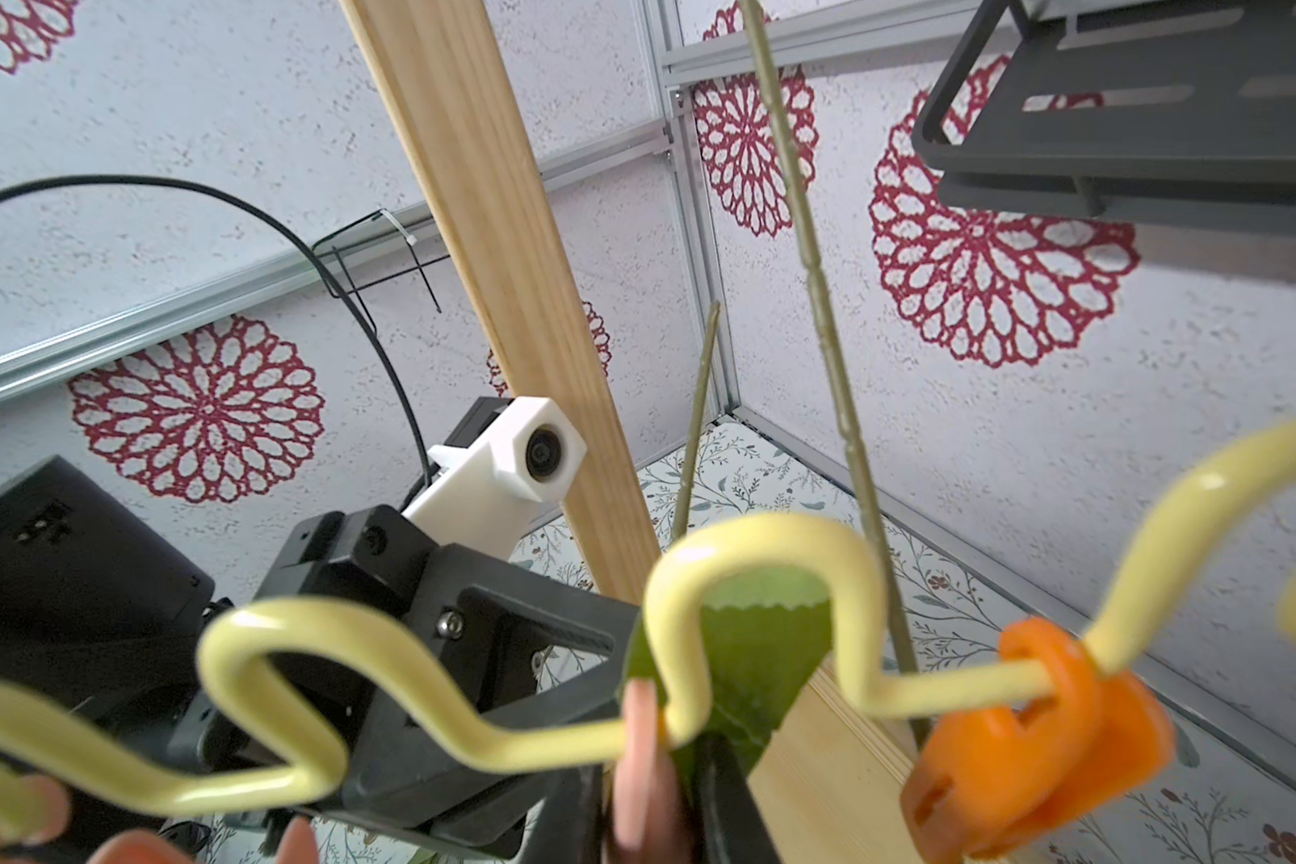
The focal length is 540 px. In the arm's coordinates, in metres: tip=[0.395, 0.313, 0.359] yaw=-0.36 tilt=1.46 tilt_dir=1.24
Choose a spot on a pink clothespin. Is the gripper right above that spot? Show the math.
Pink clothespin: pixel (642, 724)
Where the gripper would land: (651, 770)
Error right in the image ≈ 0.004 m
Error up in the image ≈ -0.005 m, after correcting for the viewing angle (in raw pixels, the point is above the landing spot)
Image right, in the arm's axes = (cos(yaw), sin(yaw)) = (cos(-0.36), sin(-0.36)) = (0.936, -0.352)
Image up, in the arm's axes = (-sin(yaw), cos(yaw)) = (0.352, 0.936)
Move = error right * image right + error up * image up = 0.004 * (0.936, -0.352) + (-0.005) * (0.352, 0.936) = (0.002, -0.006) m
Goal = tip + move = (0.395, 0.313) + (0.002, -0.006) = (0.397, 0.307) m
Distance to move = sqrt(0.002^2 + (-0.006)^2) = 0.006 m
Lined up (within 0.02 m)? 0.006 < 0.02, so yes
